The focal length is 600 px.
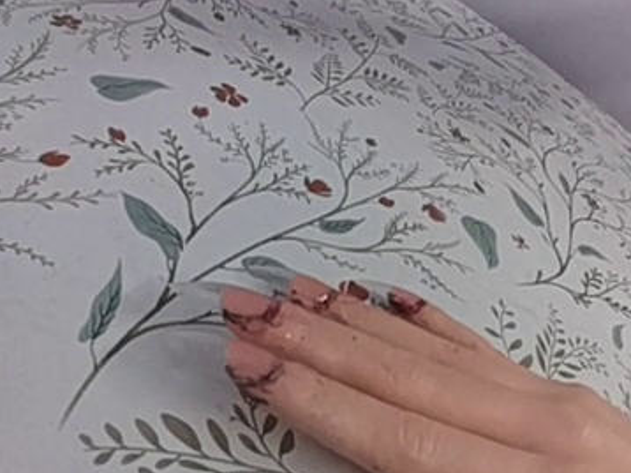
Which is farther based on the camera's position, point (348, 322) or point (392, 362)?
point (348, 322)

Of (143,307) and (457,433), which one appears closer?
(457,433)

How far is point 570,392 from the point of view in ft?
0.504

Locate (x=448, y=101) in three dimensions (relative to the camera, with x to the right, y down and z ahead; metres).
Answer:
(0.082, -0.086, 0.365)

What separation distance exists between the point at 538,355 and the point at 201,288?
125 millimetres

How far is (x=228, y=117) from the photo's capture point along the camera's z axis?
0.771 feet

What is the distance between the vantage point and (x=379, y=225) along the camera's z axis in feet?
0.741

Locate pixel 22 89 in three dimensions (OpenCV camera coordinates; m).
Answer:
(-0.104, -0.053, 0.193)

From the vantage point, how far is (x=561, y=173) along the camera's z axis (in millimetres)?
368

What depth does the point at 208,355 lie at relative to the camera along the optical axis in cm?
14.8

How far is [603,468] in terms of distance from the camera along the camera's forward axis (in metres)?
0.127

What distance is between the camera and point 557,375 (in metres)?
0.205

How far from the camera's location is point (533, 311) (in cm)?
23.0

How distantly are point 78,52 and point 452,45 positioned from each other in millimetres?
339

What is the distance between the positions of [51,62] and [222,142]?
0.075 metres

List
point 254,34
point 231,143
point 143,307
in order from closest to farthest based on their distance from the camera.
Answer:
1. point 143,307
2. point 231,143
3. point 254,34

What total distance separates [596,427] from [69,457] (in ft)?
0.416

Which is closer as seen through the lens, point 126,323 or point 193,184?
point 126,323

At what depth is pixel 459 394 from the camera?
0.452 feet

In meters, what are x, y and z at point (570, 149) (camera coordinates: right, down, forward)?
(0.191, -0.069, 0.425)

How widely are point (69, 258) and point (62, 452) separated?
0.055 meters

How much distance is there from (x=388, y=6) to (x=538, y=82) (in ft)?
0.545

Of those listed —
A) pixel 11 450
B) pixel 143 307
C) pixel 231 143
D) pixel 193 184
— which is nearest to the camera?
pixel 11 450
